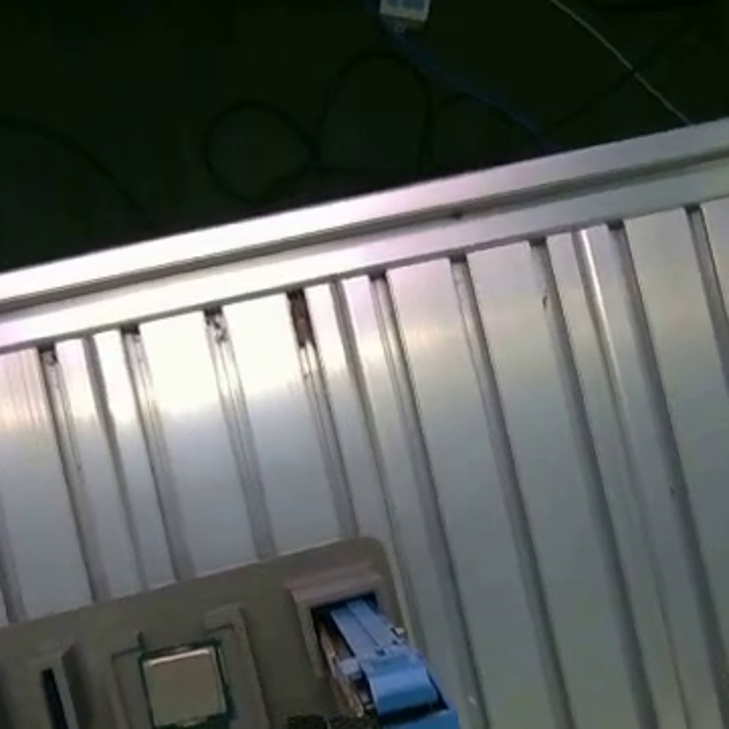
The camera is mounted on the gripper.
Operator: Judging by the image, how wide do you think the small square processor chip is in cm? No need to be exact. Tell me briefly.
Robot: Looks like 3 centimeters.
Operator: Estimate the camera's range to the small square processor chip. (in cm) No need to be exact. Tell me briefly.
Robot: Somewhere near 35 centimeters.
